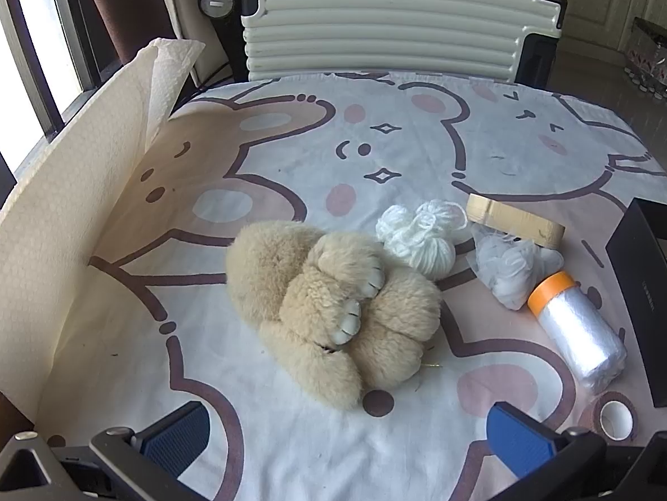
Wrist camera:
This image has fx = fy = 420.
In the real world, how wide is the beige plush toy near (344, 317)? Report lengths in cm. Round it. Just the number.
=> 10
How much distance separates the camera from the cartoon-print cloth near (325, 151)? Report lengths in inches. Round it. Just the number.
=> 18
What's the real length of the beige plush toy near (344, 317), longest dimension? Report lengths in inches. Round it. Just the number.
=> 6
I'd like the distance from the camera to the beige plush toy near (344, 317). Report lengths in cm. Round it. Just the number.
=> 25
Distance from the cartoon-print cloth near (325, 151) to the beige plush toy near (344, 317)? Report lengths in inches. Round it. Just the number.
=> 11
